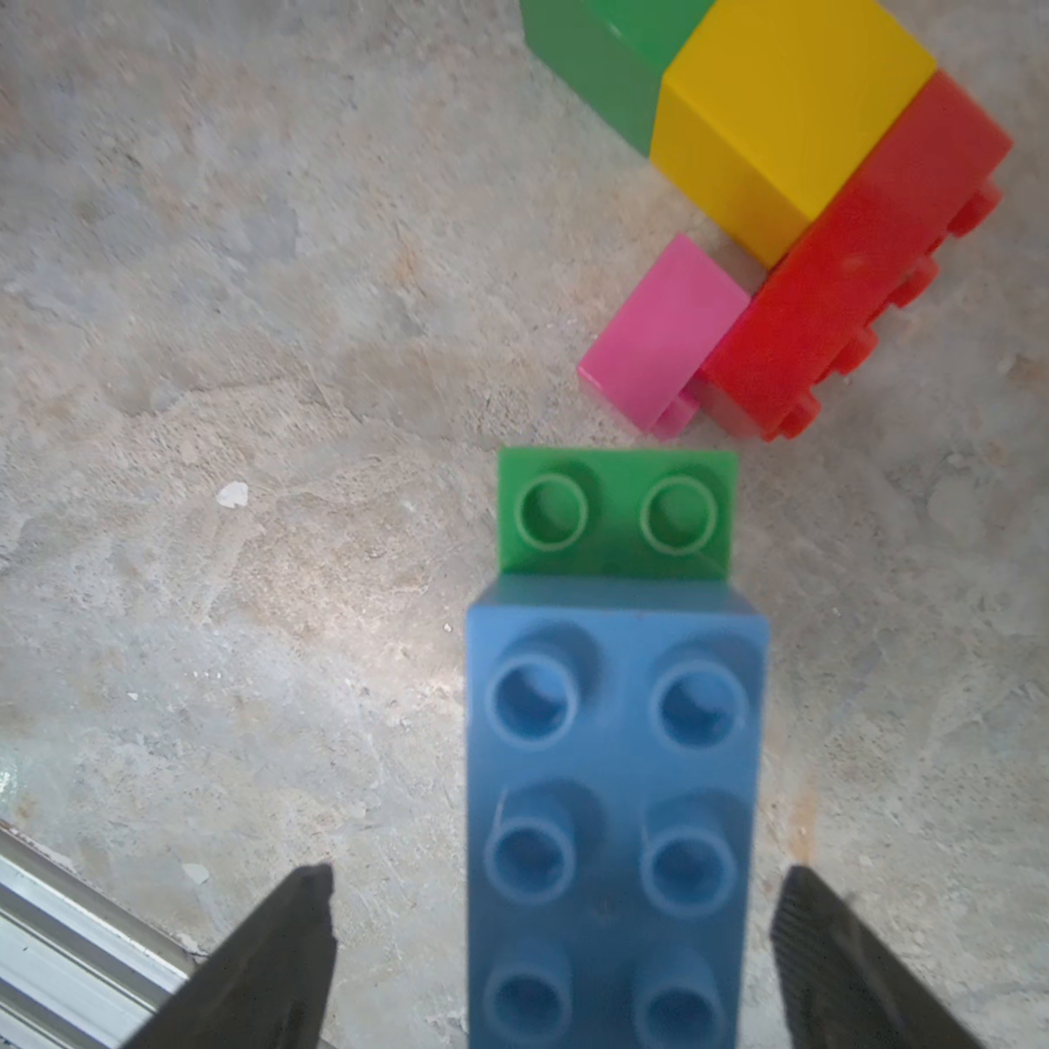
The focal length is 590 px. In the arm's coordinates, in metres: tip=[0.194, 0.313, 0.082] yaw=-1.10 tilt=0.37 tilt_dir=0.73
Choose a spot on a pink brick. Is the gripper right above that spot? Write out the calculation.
Pink brick: pixel (675, 318)
Spot straight below the gripper: (580, 718)
Offset right in the picture: about 0.019 m
Offset up in the picture: about 0.091 m
Picture right, in the arm's axes = (cos(yaw), sin(yaw)) = (cos(-1.10), sin(-1.10)) = (0.454, -0.891)
Picture up, in the arm's axes = (-sin(yaw), cos(yaw)) = (0.891, 0.454)
Move = offset right * picture right + offset up * picture up = 0.019 * (0.454, -0.891) + 0.091 * (0.891, 0.454) = (0.090, 0.024) m
New position = tip + move = (0.194, 0.313) + (0.090, 0.024) = (0.284, 0.337) m
Length of the move = sqrt(0.090^2 + 0.024^2) = 0.093 m
Lined up (within 0.02 m)? 0.093 >= 0.02, so no
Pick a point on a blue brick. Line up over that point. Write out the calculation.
Blue brick: pixel (616, 671)
Spot straight below the gripper: (580, 718)
Offset right in the picture: about 0.008 m
Offset up in the picture: about 0.043 m
Picture right, in the arm's axes = (cos(yaw), sin(yaw)) = (cos(-1.10), sin(-1.10)) = (0.454, -0.891)
Picture up, in the arm's axes = (-sin(yaw), cos(yaw)) = (0.891, 0.454)
Move = offset right * picture right + offset up * picture up = 0.008 * (0.454, -0.891) + 0.043 * (0.891, 0.454) = (0.042, 0.012) m
New position = tip + move = (0.194, 0.313) + (0.042, 0.012) = (0.236, 0.325) m
Length of the move = sqrt(0.042^2 + 0.012^2) = 0.044 m
Already lined up (within 0.02 m)? 0.044 >= 0.02, so no
